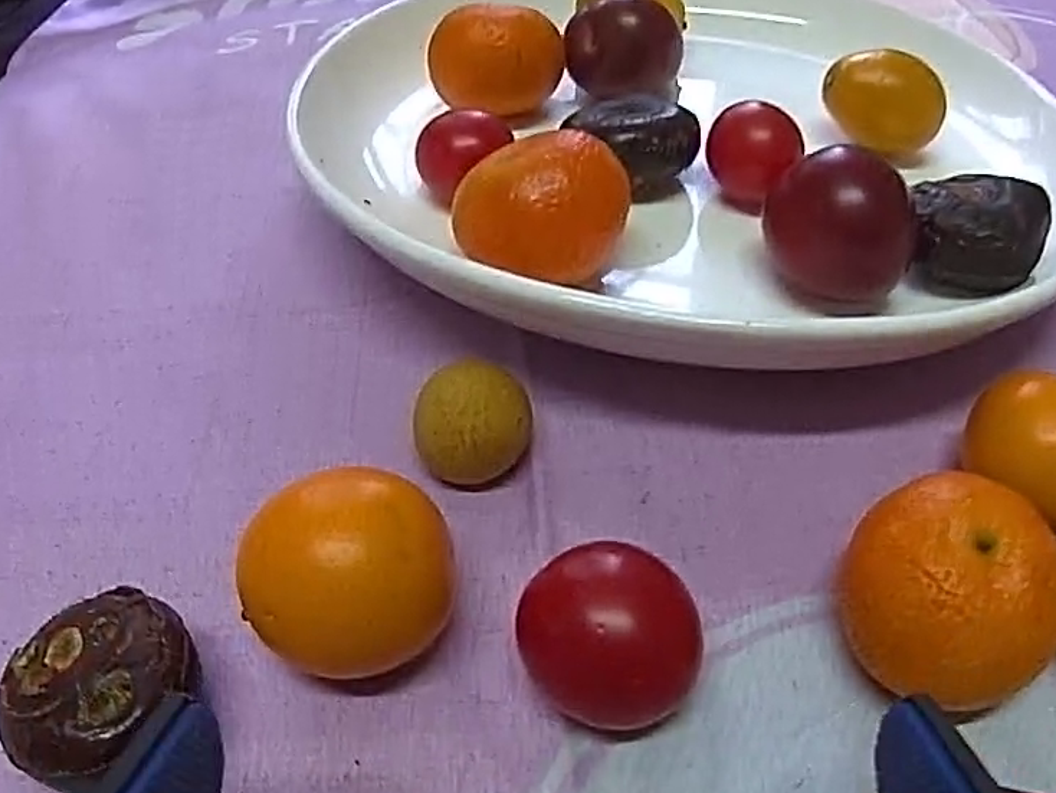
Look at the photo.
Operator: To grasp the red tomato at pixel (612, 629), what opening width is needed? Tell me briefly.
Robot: 1.2 inches, roughly.
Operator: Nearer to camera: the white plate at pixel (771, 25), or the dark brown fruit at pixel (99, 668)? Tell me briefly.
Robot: Should be the dark brown fruit.
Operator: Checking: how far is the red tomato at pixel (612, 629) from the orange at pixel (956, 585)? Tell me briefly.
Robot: Roughly 2.3 inches in a straight line.
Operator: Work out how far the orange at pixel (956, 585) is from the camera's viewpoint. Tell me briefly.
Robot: About 5.3 inches from the camera.
